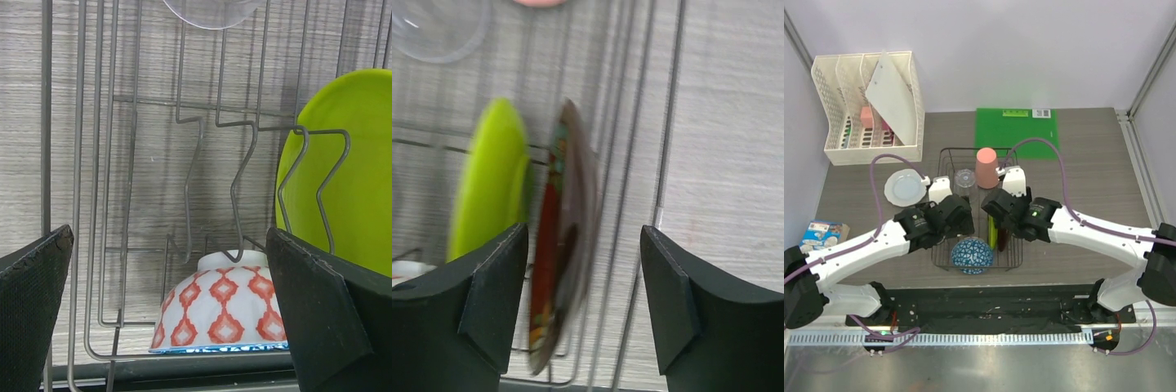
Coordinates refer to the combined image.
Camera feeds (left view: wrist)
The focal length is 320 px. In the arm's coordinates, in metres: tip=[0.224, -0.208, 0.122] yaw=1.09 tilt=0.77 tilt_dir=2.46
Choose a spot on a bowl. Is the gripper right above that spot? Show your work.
Bowl: pixel (224, 311)
Where the gripper would land: (148, 204)
Offset right in the image ≈ 0.029 m
Offset up in the image ≈ -0.043 m
Image right, in the arm's axes = (cos(yaw), sin(yaw)) = (cos(1.09), sin(1.09)) = (0.462, 0.887)
Image up, in the arm's axes = (-sin(yaw), cos(yaw)) = (-0.887, 0.462)
Move = offset right × image right + offset up × image up = 0.029 × (0.462, 0.887) + (-0.043) × (-0.887, 0.462) = (0.052, 0.006) m
Target = tip + move = (0.224, -0.208) + (0.052, 0.006) = (0.276, -0.202) m
Length of the move = √(0.052² + 0.006²) = 0.052 m
Lined up (within 0.02 m)? 0.052 ≥ 0.02, so no
